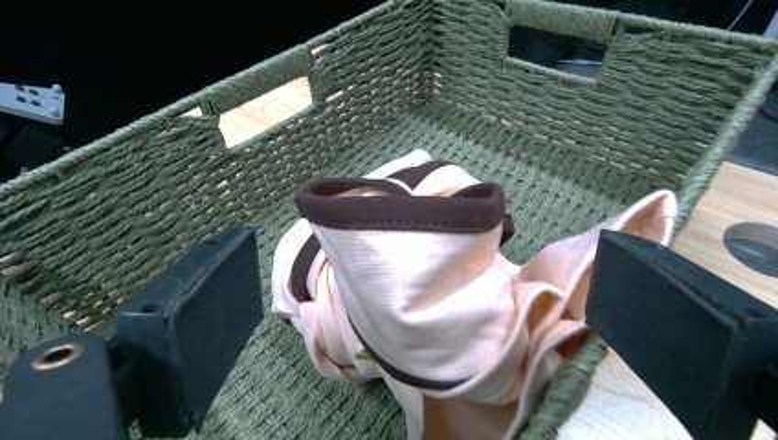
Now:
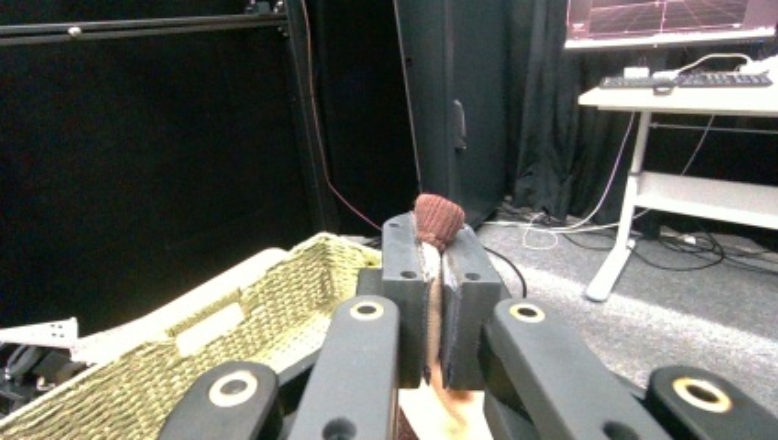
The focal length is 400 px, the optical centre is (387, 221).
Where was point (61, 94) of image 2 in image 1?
out of view
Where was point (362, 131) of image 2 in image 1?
out of view
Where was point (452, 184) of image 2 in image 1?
out of view
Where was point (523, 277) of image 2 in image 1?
hidden
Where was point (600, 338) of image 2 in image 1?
hidden
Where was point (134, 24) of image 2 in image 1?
out of view
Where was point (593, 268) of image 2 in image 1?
hidden
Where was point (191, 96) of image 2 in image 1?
out of view
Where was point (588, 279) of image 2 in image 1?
hidden
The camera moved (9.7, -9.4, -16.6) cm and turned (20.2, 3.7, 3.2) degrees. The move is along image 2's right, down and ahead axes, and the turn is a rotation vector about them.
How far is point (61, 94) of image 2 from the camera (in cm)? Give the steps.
In image 1: out of view, so can't triangulate
Depth ≈ 107.6 cm
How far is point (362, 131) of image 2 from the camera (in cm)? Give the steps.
In image 1: out of view, so can't triangulate
Depth ≈ 155.7 cm
